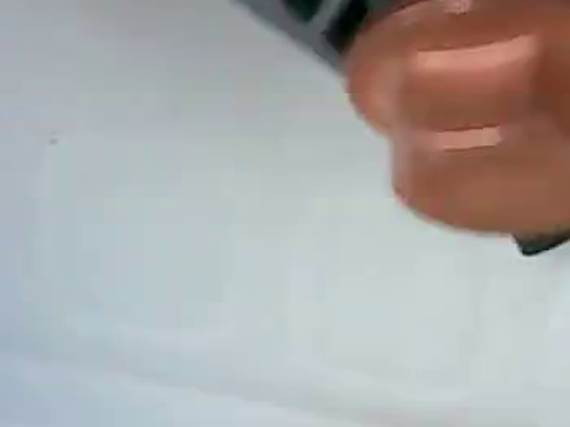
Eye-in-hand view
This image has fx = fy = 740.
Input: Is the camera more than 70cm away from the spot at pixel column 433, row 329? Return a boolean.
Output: False
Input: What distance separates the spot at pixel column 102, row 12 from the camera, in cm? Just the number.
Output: 38.9
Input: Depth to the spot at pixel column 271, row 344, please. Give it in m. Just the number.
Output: 0.356
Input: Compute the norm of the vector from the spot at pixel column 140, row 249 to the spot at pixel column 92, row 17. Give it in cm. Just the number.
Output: 12.5
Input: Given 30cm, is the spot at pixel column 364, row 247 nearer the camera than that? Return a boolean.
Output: False
